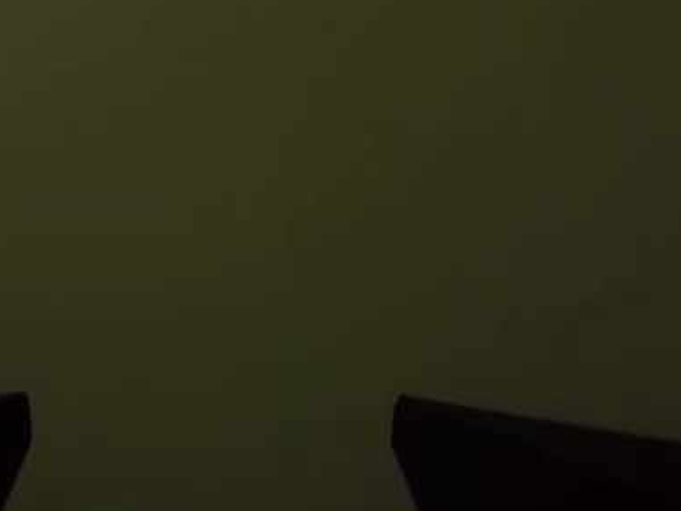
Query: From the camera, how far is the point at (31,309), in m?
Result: Maybe 0.510 m.
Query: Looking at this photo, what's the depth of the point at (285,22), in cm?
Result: Around 49.9 cm.
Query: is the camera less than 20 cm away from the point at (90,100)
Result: no
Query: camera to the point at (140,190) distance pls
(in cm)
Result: Roughly 50.6 cm.
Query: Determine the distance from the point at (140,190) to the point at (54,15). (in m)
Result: Just about 0.181 m.
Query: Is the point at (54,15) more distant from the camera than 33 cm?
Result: yes
